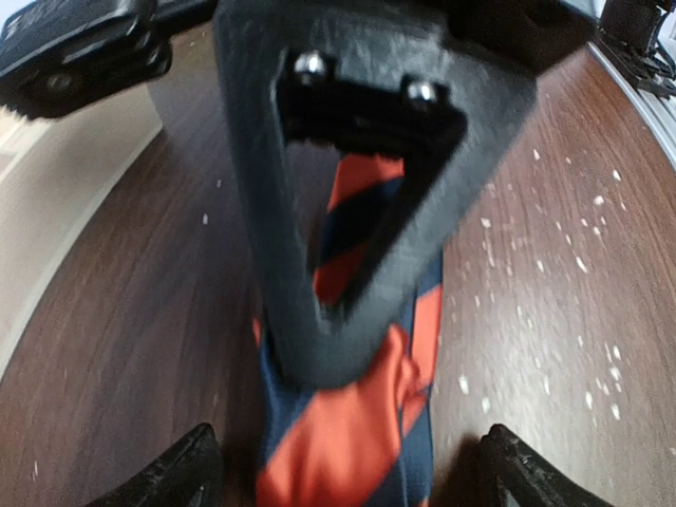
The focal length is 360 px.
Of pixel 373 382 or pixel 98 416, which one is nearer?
pixel 373 382

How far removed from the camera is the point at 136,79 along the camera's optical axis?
0.078 metres

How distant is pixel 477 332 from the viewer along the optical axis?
0.116 metres

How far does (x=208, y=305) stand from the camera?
12.4cm

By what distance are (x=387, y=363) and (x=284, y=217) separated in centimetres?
3.8

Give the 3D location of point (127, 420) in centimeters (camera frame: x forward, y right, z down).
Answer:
(10.0, -7.7, 5.5)

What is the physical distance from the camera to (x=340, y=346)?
2.77 inches

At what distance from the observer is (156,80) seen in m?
0.227

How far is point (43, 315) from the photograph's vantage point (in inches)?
4.80

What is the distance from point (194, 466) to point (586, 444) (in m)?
0.121

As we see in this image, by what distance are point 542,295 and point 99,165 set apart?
213mm

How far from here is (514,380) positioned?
0.347 ft

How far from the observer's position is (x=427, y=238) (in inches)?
2.66

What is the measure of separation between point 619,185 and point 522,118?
0.149 meters

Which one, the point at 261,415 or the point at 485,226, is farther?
the point at 485,226

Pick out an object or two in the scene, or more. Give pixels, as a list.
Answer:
- tie [349, 433]

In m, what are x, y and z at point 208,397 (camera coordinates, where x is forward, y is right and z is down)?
(0.106, -0.046, 0.044)

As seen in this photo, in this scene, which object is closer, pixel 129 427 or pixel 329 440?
pixel 329 440
